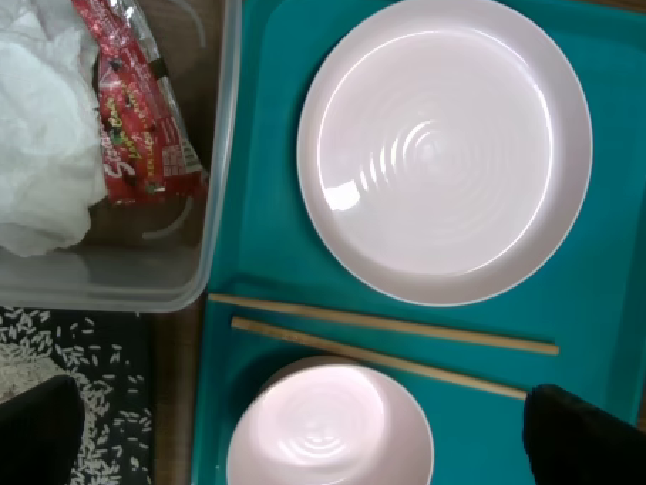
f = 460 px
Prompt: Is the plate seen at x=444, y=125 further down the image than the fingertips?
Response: No.

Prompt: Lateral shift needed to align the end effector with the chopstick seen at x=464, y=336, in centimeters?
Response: Right: 10.8 cm.

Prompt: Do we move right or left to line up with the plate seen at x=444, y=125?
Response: Right.

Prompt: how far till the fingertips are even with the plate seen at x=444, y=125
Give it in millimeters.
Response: 227 mm.

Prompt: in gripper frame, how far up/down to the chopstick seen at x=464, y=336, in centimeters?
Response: Down: 12.5 cm.

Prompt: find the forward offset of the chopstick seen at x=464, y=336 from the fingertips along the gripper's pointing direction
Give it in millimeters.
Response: 182 mm.

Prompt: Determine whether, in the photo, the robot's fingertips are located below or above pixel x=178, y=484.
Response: Above.

